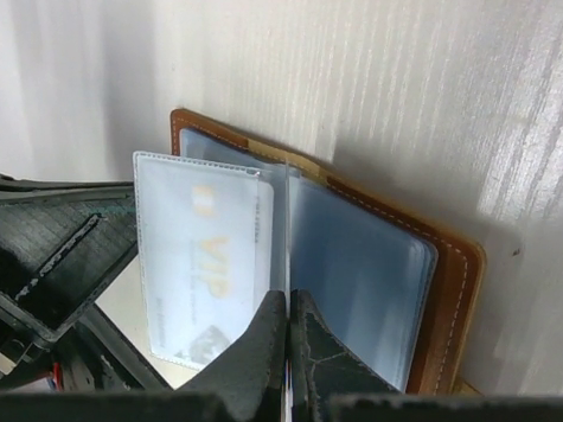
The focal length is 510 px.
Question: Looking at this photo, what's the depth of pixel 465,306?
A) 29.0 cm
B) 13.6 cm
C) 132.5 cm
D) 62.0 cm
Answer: B) 13.6 cm

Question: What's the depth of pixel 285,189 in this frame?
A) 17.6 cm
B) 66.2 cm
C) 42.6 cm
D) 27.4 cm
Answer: A) 17.6 cm

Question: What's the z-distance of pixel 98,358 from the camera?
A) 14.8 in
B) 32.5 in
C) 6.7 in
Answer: A) 14.8 in

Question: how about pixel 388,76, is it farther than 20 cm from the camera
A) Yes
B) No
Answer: B) No

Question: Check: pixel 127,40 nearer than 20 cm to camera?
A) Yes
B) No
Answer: B) No

